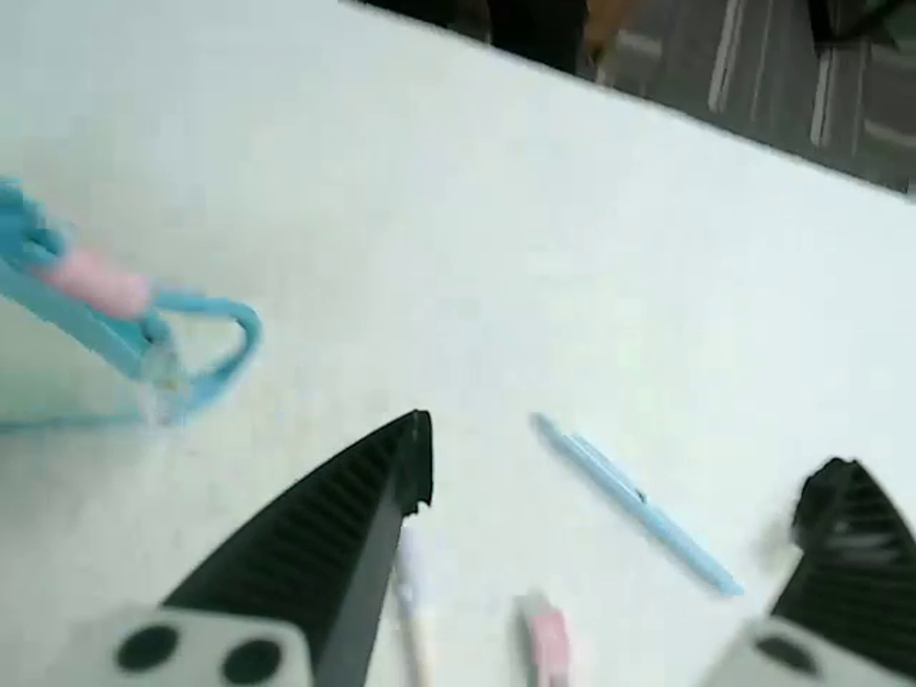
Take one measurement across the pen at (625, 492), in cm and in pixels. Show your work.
Physical span ≈ 13.8 cm
Edges: (537, 414), (740, 595)
Span in pixels = √((740 - 537)² + (595 - 414)²) = 272 px
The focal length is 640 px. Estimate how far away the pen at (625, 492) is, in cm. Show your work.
Depth = focal length × physical span / span in pixels = 640 × 13.8 / 272 = 32.5 cm
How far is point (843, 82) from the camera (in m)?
1.33
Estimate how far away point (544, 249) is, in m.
0.37
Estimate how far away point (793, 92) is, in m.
1.29
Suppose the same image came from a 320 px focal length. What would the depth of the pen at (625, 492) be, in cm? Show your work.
Depth = focal length × physical span / span in pixels = 320 × 13.8 / 272 = 16.2 cm
